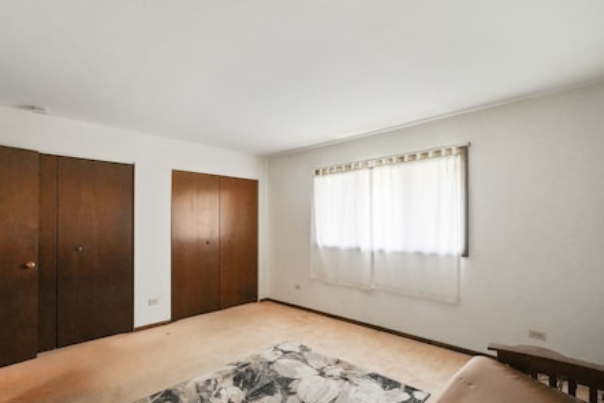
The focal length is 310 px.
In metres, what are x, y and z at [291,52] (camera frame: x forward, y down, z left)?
(2.10, -0.97, 0.08)

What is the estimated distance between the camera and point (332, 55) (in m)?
2.15

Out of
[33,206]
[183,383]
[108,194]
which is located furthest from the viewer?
[108,194]

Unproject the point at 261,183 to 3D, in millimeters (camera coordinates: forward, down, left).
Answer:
(5223, -273, 713)

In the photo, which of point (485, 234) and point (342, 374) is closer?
point (342, 374)

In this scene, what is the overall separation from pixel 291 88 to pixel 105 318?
127 inches

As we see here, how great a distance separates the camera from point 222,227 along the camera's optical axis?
460cm

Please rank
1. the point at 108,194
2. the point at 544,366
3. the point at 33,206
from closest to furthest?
the point at 544,366 < the point at 33,206 < the point at 108,194

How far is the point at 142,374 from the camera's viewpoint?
247cm

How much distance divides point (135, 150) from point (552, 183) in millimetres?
4299

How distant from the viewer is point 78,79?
2.37 metres

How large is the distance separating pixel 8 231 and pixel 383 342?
389 cm

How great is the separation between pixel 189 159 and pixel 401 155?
9.10ft

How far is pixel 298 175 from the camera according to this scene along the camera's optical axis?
4838mm

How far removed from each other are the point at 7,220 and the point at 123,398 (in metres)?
1.97

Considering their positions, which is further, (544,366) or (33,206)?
(33,206)

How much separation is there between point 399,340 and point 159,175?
3.54 metres

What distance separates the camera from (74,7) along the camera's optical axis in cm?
162

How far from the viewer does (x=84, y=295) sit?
125 inches

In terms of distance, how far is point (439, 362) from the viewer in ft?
9.52

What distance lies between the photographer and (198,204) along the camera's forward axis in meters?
4.33

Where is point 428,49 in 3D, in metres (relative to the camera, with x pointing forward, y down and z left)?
(2.13, -0.97, -0.80)

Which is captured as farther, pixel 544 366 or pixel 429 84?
pixel 429 84
